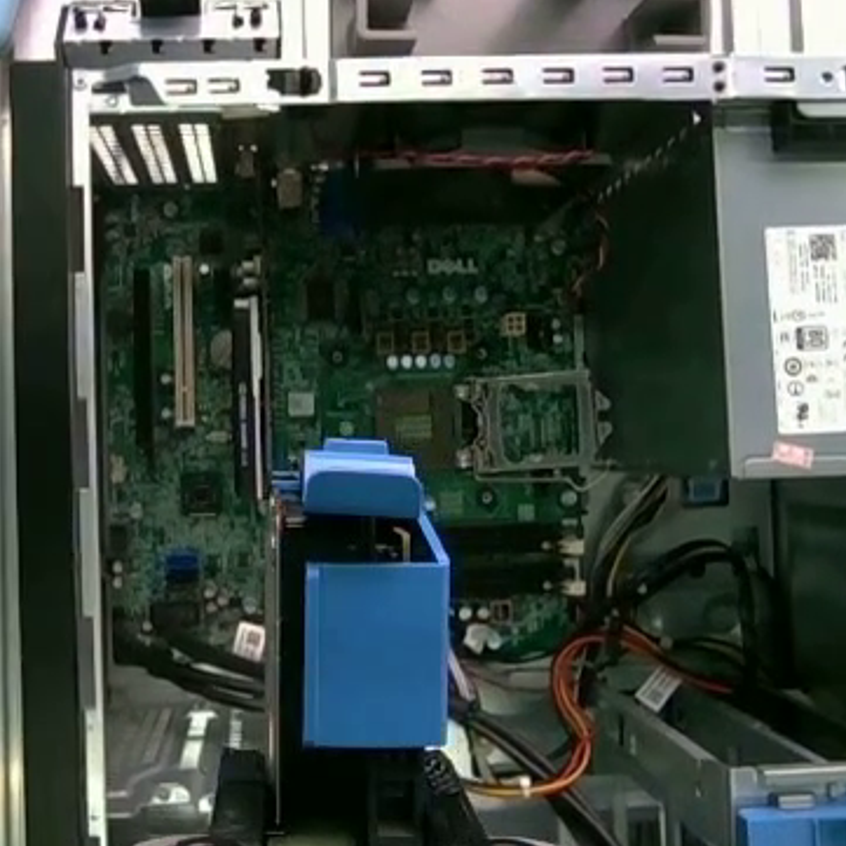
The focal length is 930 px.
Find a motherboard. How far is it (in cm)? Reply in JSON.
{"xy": [401, 322], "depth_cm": 47.9}
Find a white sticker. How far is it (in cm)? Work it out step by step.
Location: (823, 268)
Endpoints: (822, 228), (832, 431)
Span in pixels = √((832 - 822)² + (431 - 228)²) = 203 px
Physical span ≈ 7.7 cm
Depth = focal length · physical span / span in pixels = 930 · 7.7 / 203 = 35.3 cm
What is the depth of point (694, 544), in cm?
45.2
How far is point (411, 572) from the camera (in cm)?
12.5
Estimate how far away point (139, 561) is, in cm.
46.8
